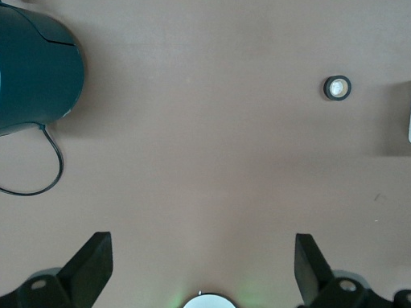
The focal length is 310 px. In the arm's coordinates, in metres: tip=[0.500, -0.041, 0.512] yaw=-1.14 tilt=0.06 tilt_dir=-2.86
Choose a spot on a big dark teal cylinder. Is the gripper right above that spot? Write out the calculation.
Big dark teal cylinder: pixel (11, 72)
Spot straight below the gripper: (220, 129)
Error right in the picture ≈ -0.287 m
Error up in the picture ≈ 0.115 m
Picture right, in the arm's axes = (cos(yaw), sin(yaw)) = (cos(-1.14), sin(-1.14)) = (0.418, -0.909)
Picture up, in the arm's axes = (-sin(yaw), cos(yaw)) = (0.909, 0.418)
Move = error right · picture right + error up · picture up = -0.287 · (0.418, -0.909) + 0.115 · (0.909, 0.418) = (-0.015, 0.309) m
Goal = tip + move = (0.500, -0.041) + (-0.015, 0.309) = (0.485, 0.268) m
Length of the move = √((-0.015)² + 0.309²) = 0.309 m
Lined up (within 0.02 m)? 0.309 ≥ 0.02, so no
